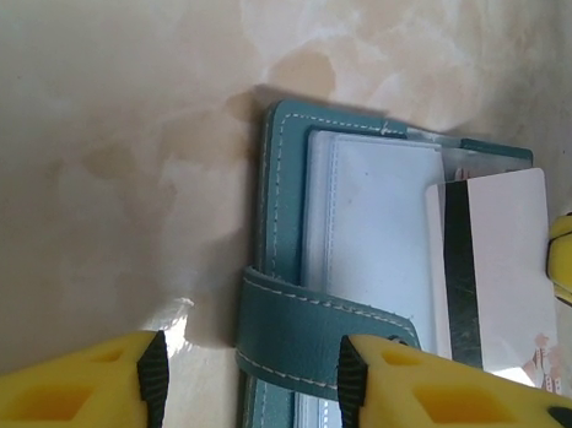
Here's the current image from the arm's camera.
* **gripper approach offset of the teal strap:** 1.1 cm
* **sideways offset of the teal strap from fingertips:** right by 0.8 cm
